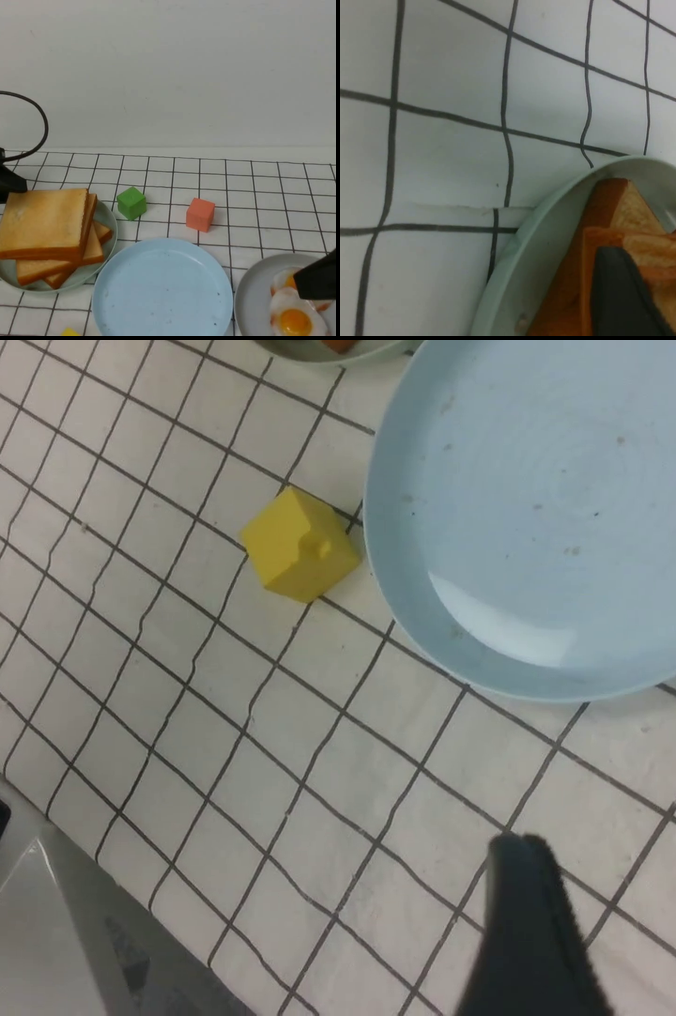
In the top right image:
The distance from the camera to point (374, 213) comes out to 13.5 cm.
The direct distance between the sage-green plate at (542, 243) and point (477, 265) works out to 3.0 cm.
The sage-green plate at (542, 243) lies at roughly 17.4 cm from the camera.
From the viewpoint of this photo, point (577, 79) is 20.1 cm away.
Point (601, 87) appears at a camera distance of 21.3 cm.
Taking point (477, 265) as the reference, point (593, 68) is farther away by 4.8 cm.
Point (380, 76) appears at a camera distance of 13.9 cm.
